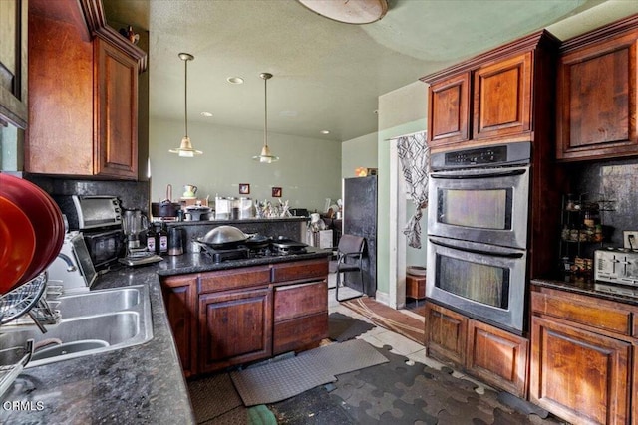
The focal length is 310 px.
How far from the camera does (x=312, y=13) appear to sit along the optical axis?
227 cm

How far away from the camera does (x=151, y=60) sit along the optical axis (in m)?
3.12

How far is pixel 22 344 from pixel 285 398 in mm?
1485

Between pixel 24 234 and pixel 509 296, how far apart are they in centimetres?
236

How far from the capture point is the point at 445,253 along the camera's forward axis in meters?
2.41

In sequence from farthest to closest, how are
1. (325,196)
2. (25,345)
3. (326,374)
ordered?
(325,196) → (326,374) → (25,345)

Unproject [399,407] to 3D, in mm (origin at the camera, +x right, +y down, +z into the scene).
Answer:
(517, 1259, 2008)

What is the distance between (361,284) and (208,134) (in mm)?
3972

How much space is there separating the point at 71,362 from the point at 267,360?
5.94ft

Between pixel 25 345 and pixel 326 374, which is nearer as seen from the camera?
pixel 25 345

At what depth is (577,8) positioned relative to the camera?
2.14m

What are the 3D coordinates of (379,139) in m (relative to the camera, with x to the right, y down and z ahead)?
(0.79, -0.95, 4.08)

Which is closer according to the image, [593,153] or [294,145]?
[593,153]

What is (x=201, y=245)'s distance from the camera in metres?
2.58

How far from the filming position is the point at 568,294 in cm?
181

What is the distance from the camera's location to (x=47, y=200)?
71 centimetres

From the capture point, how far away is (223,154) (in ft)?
19.9

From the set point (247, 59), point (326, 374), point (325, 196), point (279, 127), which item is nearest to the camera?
point (326, 374)

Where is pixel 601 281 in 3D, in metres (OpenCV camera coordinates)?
(1.69, 0.41, 1.87)

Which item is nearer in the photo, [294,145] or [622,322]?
[622,322]

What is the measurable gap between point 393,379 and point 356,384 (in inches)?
11.5

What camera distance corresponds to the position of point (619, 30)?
176 cm

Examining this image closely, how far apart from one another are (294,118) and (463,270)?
4.05 m
